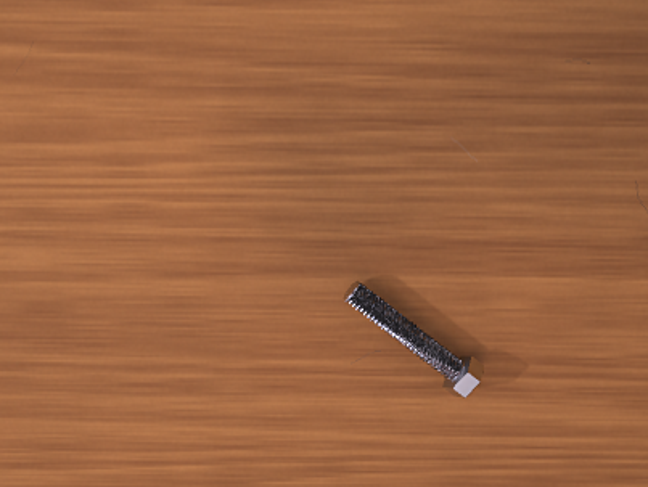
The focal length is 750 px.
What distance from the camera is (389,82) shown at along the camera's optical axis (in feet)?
0.55

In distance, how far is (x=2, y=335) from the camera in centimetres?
18.6

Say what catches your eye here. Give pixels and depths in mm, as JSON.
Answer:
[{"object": "bolt", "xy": [418, 341], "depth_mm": 177}]

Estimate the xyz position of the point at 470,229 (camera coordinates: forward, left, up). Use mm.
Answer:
(177, -35, 3)

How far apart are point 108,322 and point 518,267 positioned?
3.98 inches

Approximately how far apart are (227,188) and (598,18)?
0.09m

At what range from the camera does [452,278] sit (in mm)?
181

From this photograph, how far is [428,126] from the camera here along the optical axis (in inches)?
6.71

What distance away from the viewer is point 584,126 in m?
0.17

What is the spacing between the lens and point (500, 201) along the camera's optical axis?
17.5 cm

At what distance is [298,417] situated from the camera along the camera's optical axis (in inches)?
7.54

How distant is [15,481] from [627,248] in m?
0.17

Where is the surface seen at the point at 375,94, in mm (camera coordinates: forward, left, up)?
(169, -12, 34)

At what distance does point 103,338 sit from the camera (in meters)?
0.19
